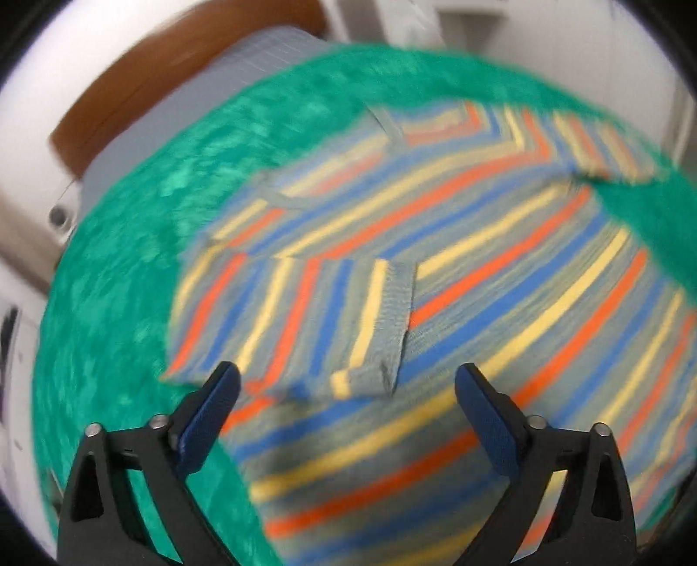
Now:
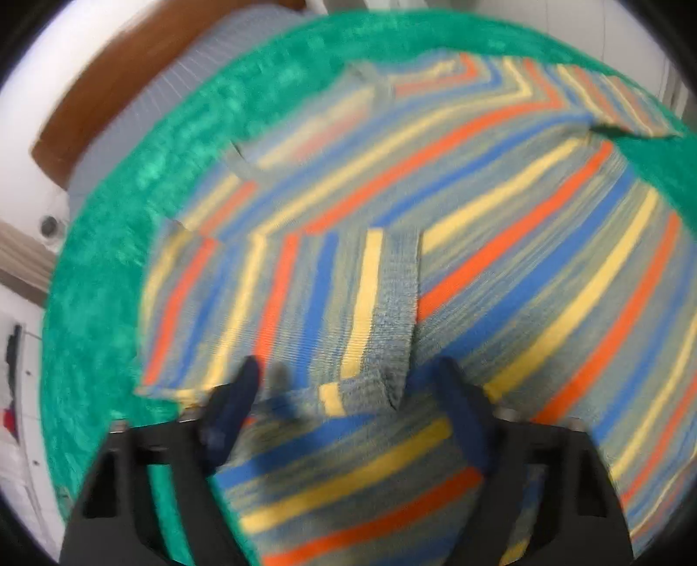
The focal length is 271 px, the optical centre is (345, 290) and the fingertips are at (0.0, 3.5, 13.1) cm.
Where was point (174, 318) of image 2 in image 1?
[205, 316]
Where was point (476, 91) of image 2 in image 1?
[476, 141]
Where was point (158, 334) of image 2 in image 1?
[189, 327]
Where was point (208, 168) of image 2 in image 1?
[237, 189]
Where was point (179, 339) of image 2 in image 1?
[209, 333]
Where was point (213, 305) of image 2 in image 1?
[242, 308]
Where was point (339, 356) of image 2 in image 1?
[348, 352]
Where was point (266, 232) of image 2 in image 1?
[291, 252]
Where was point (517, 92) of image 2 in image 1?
[511, 142]
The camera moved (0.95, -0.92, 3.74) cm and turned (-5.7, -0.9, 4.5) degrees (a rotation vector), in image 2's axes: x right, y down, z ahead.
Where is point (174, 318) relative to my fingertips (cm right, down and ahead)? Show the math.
Same point in image 1: (205, 316)
Lens distortion: too large to triangulate
Depth ~ 15.7 cm
Right of the camera ~ -11.7 cm
Down from the camera ~ 1.9 cm
From the fingertips = (right, down, depth) - fingertips = (-11.7, 1.9, 15.7) - (0.0, 3.5, 13.1) = (-11.7, -1.6, 2.6) cm
Between the fingers? no
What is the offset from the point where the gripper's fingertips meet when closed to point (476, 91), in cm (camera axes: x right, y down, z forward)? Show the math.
Same point in image 1: (476, 141)
Lens distortion: too large to triangulate
Depth ~ 16.0 cm
Right of the camera ~ 10.9 cm
Down from the camera ~ -16.6 cm
From the fingertips = (right, down, depth) - fingertips = (10.9, -16.6, 16.0) - (0.0, 3.5, 13.1) = (10.9, -20.1, 2.9) cm
Between the fingers? no
